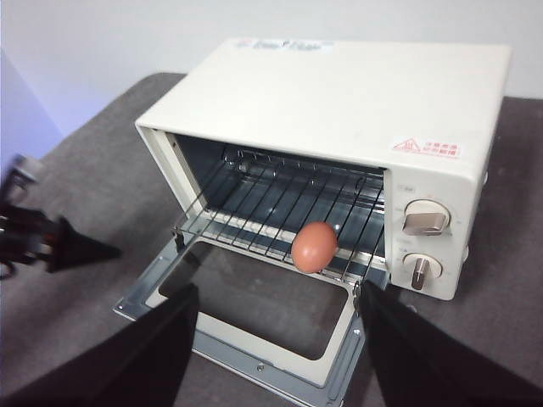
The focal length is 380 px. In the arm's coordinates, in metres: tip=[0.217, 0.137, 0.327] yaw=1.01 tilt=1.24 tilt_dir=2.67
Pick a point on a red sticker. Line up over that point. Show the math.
Red sticker: at (424, 148)
Going straight down, the gripper lands: below the picture
Gap right in the picture ≈ 0.099 m
Gap up in the picture ≈ 0.191 m
Picture right, in the arm's axes = (cos(yaw), sin(yaw)) = (cos(1.01), sin(1.01)) = (0.532, 0.847)
Picture up, in the arm's axes = (-sin(yaw), cos(yaw)) = (-0.847, 0.532)
Move = gap right × picture right + gap up × picture up = 0.099 × (0.532, 0.847) + 0.191 × (-0.847, 0.532) = (-0.109, 0.185) m
New position = tip + move = (0.217, 0.137) + (-0.109, 0.185) = (0.108, 0.322) m
Distance to move = √((-0.109)² + 0.185²) = 0.215 m
Lined up before the move (within 0.02 m)? 0.215 ≥ 0.02, so no
